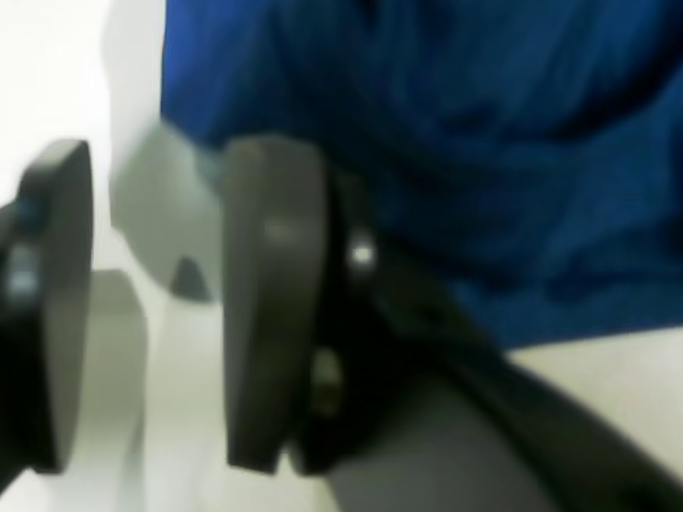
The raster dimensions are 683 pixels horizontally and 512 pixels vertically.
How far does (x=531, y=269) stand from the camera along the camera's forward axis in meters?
0.164

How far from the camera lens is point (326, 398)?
96mm

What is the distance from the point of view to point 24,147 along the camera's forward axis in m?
0.149

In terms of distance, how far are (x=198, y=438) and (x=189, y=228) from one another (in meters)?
0.044

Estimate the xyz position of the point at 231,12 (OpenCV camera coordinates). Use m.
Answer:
(-0.020, -0.043, 0.134)

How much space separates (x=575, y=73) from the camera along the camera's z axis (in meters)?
0.147

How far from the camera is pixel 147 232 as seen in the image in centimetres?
15.7

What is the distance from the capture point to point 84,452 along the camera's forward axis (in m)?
0.150

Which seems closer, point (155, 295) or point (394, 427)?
point (394, 427)

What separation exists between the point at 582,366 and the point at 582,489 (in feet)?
0.407

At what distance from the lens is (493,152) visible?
0.469 feet

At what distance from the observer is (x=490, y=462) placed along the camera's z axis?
0.072 metres

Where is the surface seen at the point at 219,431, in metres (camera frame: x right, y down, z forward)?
(-0.026, 0.036, 0.159)

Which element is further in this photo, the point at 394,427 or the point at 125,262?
the point at 125,262

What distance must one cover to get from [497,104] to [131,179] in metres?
0.072

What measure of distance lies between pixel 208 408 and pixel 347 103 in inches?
2.73

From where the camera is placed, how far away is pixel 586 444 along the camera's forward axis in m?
0.072

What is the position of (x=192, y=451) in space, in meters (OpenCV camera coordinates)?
(-0.031, 0.040, 0.157)

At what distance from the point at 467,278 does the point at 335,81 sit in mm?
53

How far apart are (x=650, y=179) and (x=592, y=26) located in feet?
0.100
